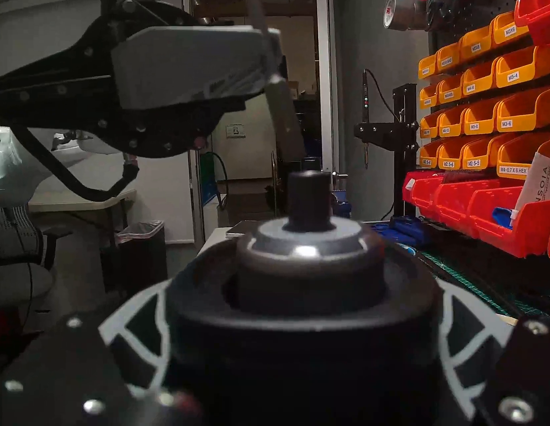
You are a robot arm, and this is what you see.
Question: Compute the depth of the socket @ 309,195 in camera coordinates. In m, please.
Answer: 0.072 m

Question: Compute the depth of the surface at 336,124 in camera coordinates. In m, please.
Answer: 1.429 m

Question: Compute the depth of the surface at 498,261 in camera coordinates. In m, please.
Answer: 0.539 m

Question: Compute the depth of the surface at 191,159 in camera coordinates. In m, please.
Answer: 2.425 m

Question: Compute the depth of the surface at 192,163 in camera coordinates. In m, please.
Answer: 2.429 m

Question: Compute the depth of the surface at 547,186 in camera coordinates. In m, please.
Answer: 0.371 m

